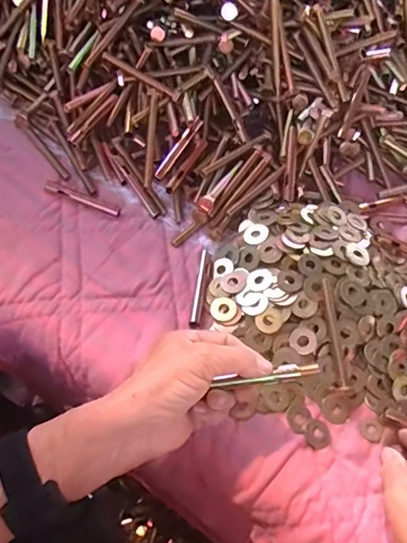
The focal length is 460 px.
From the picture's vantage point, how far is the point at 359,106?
21.65 inches

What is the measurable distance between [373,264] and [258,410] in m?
0.190

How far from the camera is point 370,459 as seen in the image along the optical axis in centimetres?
38.4

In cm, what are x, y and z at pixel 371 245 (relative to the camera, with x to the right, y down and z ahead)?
(17.8, -2.8, 49.5)

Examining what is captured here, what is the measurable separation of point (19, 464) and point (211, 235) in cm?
29.1

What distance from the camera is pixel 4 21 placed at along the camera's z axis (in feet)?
1.896

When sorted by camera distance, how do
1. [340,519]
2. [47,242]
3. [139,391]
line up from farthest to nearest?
1. [47,242]
2. [340,519]
3. [139,391]

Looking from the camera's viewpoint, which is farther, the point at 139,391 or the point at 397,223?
the point at 397,223

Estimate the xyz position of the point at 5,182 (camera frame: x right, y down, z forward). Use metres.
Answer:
(-0.212, -0.095, 0.500)

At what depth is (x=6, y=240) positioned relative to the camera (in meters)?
0.456

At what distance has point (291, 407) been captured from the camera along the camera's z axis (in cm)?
40.6

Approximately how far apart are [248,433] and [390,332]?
0.166 metres

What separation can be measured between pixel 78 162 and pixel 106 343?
0.217 m

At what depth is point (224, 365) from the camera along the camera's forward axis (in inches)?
12.53

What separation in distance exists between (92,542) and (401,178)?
0.527 meters

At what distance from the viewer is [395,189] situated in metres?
0.566

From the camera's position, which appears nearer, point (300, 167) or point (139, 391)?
point (139, 391)

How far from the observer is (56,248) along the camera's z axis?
18.14 inches

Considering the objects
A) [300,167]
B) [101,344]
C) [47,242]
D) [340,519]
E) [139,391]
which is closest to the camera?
[139,391]

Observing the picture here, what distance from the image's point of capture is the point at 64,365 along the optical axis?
16.12 inches

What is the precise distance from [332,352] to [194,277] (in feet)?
0.493

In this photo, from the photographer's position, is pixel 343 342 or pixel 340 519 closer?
pixel 340 519

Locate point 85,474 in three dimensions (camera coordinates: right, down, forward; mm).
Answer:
(-77, 132, 297)
